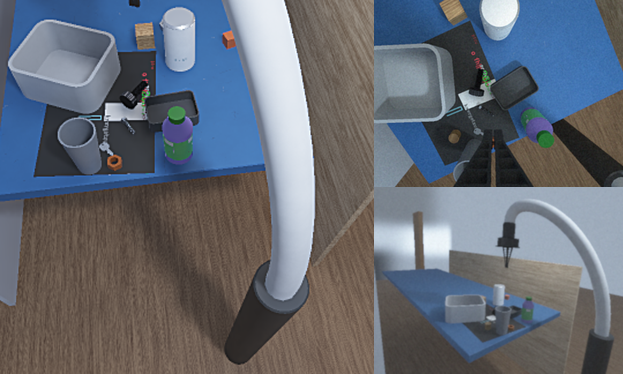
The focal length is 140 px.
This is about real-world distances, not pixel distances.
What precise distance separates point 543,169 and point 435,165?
3.600ft

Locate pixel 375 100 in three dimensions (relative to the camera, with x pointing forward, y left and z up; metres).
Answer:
(0.324, 0.292, -0.014)

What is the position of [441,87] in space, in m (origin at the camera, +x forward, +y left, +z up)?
(0.291, 0.119, 0.013)

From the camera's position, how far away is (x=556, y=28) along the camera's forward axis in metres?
0.351

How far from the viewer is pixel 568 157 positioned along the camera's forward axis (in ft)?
4.064

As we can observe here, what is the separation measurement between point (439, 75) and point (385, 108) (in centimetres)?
19.5

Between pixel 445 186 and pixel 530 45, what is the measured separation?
55.62 inches

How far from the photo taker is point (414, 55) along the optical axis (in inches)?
13.74

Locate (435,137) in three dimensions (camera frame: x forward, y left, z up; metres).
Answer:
(0.400, 0.178, -0.123)

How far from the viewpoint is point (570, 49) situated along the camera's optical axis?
36.2 cm

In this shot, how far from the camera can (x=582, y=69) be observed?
0.374 meters

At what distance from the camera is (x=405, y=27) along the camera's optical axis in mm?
337

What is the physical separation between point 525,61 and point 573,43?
12.4cm

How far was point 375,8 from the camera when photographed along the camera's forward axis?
326 millimetres

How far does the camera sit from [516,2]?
22.5 cm

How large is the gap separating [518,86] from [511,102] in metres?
0.044

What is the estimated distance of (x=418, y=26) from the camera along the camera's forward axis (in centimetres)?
33.8

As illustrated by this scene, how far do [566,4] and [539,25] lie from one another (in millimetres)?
76
